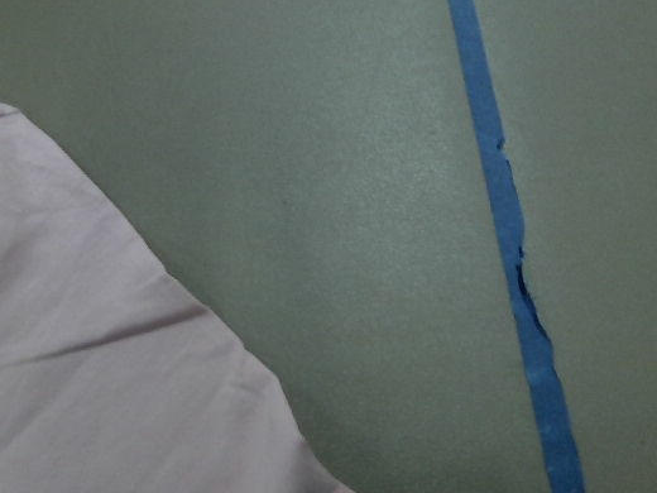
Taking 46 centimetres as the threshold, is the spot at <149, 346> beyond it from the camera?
No
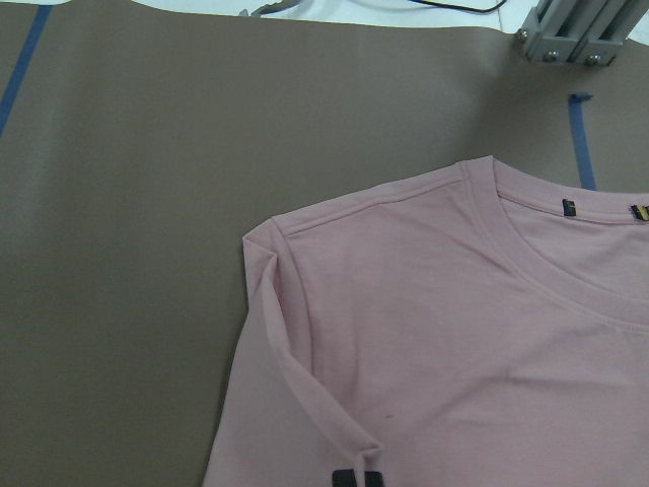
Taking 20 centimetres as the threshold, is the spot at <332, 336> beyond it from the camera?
Yes
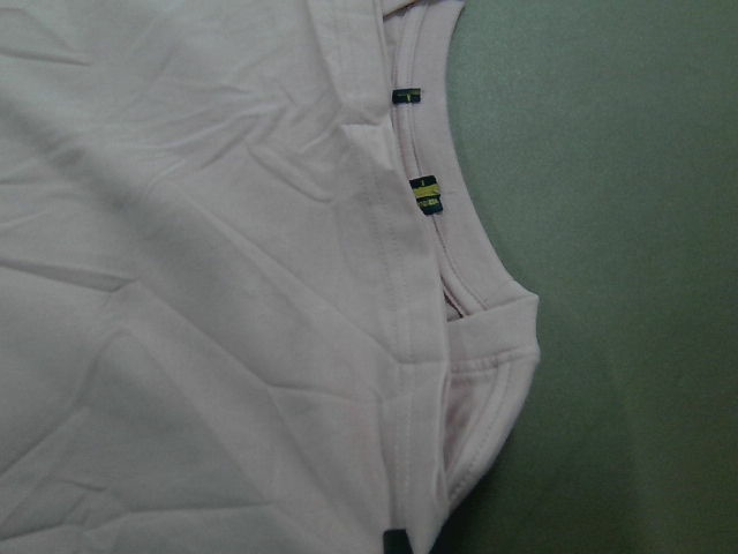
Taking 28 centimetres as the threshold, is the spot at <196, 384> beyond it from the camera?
No
